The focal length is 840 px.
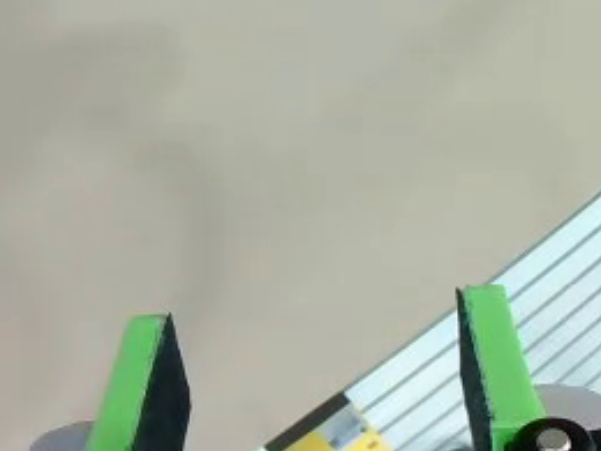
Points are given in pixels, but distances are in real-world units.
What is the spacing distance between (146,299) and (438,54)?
18.7 cm

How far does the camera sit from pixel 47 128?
34.8 centimetres

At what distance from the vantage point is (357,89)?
15.68 inches

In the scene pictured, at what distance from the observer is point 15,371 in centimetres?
38.3

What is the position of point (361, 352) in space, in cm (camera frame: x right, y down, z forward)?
(3.3, 7.0, 45.8)

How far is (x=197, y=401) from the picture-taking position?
0.429m

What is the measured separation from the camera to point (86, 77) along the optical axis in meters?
0.346

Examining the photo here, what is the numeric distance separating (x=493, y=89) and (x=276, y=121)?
123 mm

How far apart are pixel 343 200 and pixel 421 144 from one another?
50mm

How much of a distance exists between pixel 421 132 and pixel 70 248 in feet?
0.599

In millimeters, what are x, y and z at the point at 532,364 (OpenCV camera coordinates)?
(203, 126, 718)

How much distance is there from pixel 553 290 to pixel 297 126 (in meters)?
0.386

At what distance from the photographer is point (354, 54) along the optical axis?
39.1 centimetres

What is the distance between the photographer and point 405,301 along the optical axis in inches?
18.02

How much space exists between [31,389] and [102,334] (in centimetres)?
4.6

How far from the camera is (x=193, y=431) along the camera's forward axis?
435 mm

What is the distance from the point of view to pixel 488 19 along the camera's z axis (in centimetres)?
41.3

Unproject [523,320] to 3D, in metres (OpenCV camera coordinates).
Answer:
(0.188, 0.083, 0.693)
